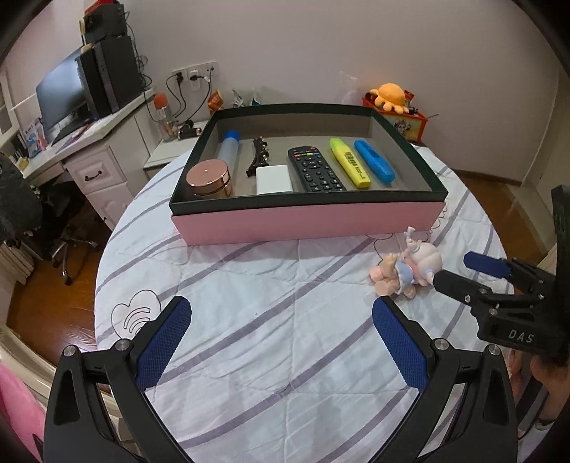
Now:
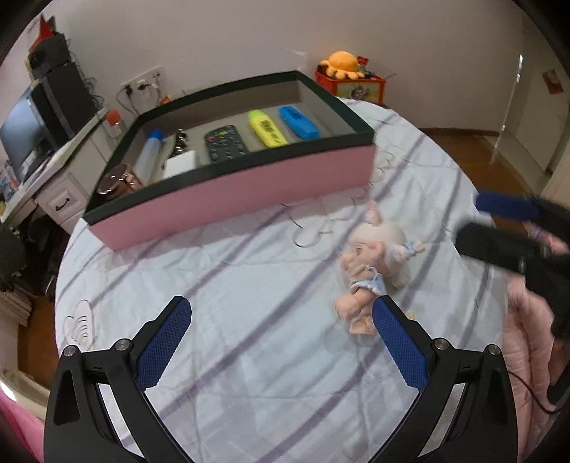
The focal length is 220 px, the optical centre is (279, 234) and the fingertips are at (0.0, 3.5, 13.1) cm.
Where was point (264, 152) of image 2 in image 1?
[362, 193]
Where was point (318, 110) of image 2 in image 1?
[391, 153]
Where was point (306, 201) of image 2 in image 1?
[385, 236]
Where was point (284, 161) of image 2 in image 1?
[378, 203]
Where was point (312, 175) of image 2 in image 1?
[397, 217]
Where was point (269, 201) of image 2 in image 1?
[356, 230]
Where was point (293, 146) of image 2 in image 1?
[386, 192]
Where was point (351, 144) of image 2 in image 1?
[428, 199]
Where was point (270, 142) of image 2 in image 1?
[356, 176]
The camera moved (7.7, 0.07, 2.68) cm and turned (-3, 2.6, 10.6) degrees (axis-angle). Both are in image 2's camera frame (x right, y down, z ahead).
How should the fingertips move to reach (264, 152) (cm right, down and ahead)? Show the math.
Match in image 1: (362, 193)
Lens distortion: too large to triangulate
Depth by eye ≈ 15.2 cm
Right of the camera ≈ -1.1 cm
Down from the camera ≈ -5.9 cm
From the fingertips = (right, down, depth) − fingertips = (-1.1, -5.9, 15.2) − (0.0, 3.5, 13.1) = (-1.1, -9.4, 2.1) cm
If I closed now, would that point be between the fingertips? no
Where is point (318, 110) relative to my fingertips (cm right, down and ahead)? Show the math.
Match in image 1: (391, 153)
Lens distortion: too large to triangulate
Depth by eye ≈ 25.2 cm
Right of the camera ≈ 5.1 cm
Down from the camera ≈ -16.2 cm
From the fingertips = (right, down, depth) − fingertips = (5.1, -16.2, 25.2) − (0.0, 3.5, 13.1) = (5.1, -19.7, 12.1) cm
If I closed now, would that point be between the fingertips? no
